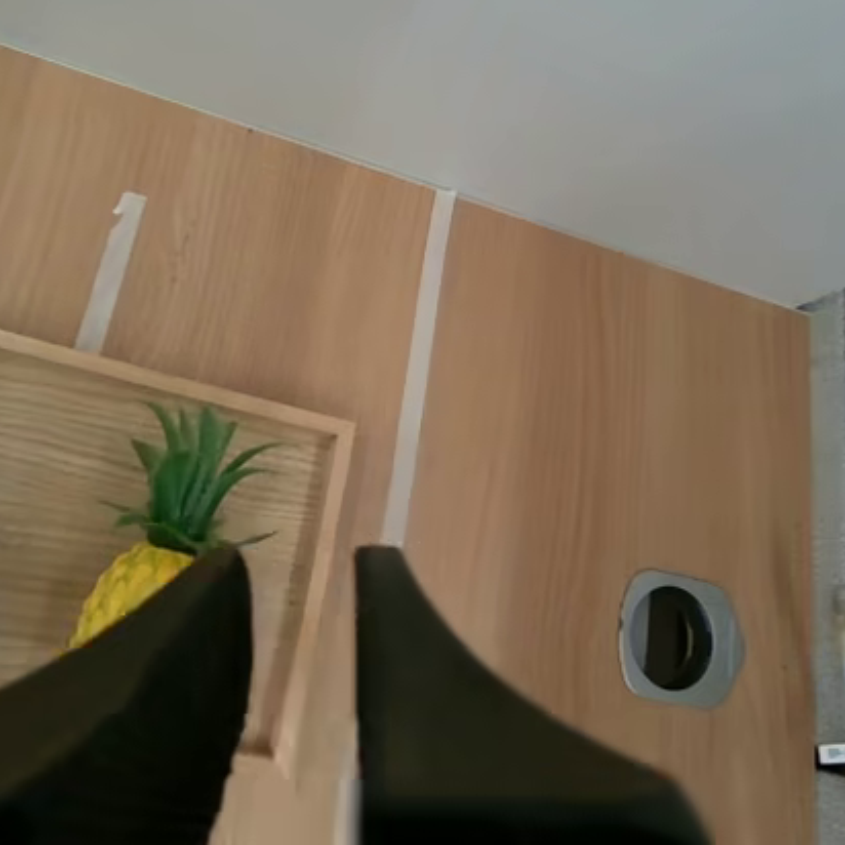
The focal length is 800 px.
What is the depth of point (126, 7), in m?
0.360
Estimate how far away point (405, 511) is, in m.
0.408
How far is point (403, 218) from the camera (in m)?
0.451
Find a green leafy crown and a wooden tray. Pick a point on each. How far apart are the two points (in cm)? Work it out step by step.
Green leafy crown: at (189, 476), depth ≈ 31.8 cm
Wooden tray: at (25, 423), depth ≈ 35.2 cm
Gap across the image ≈ 8.4 cm
Depth gap = 35.2 - 31.8 = 3.4 cm
Total distance = √(gap across the image² + depth gap²) = √(8.4² + 3.4²) = 9.1 cm
